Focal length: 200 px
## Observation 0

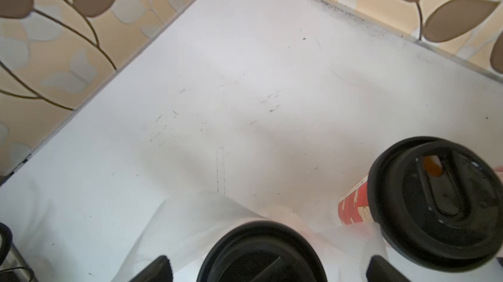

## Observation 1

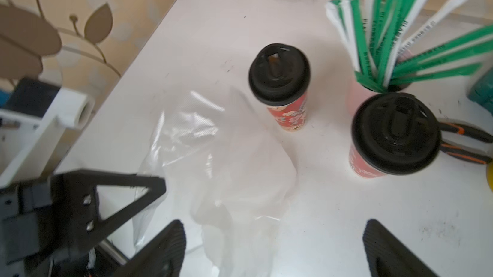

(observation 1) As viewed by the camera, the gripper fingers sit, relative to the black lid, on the left.
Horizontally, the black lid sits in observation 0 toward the right.
